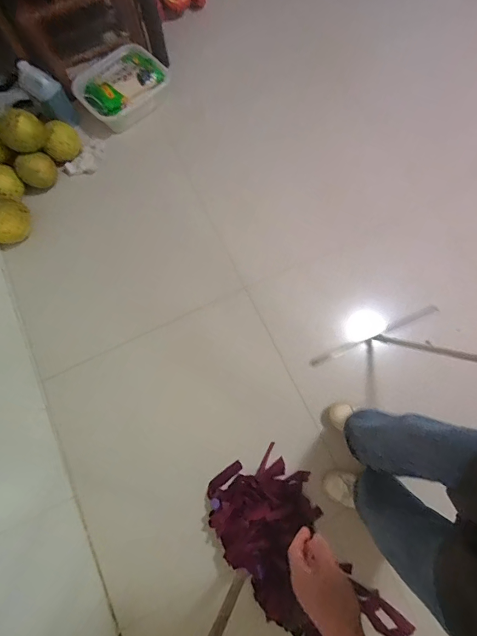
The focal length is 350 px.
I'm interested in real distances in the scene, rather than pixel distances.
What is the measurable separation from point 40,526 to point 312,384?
920mm

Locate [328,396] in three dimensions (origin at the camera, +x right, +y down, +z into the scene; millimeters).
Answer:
(309, 269, 1206)

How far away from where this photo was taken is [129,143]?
1415 mm

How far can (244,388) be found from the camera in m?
1.209

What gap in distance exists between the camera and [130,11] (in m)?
1.347

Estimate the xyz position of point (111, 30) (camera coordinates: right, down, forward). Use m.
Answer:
(-0.560, -1.265, 1.554)

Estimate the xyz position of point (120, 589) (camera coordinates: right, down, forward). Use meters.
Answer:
(-0.356, 0.817, 1.062)

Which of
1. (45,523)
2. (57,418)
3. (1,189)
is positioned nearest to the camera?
(45,523)

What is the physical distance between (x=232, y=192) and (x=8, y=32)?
3.115ft

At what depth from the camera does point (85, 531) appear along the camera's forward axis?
3.544 feet

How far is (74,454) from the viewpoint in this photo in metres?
1.148

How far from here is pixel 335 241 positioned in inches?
59.35

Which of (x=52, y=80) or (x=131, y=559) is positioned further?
(x=52, y=80)

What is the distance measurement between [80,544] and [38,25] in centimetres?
175.8

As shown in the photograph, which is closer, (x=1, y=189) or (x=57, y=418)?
(x=57, y=418)

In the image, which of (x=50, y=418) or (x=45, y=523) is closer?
(x=45, y=523)

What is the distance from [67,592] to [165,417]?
52.4 centimetres

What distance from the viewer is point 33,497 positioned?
41.07 inches

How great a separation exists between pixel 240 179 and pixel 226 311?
604mm

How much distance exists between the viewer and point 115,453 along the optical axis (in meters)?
1.179

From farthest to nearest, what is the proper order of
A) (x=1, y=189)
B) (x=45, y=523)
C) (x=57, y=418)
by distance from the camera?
(x=1, y=189) > (x=57, y=418) > (x=45, y=523)

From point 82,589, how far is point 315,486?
728 millimetres

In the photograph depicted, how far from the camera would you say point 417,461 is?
28.42 inches
